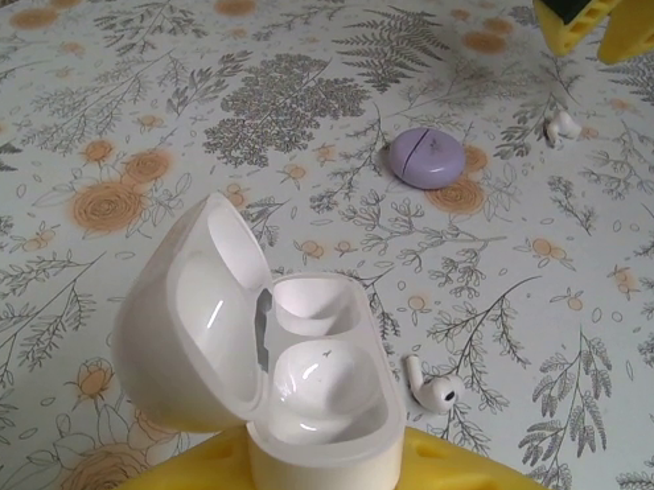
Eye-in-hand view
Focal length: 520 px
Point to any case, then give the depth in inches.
[324, 398], 3 in
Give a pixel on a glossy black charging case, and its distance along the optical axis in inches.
no glossy black charging case in this image
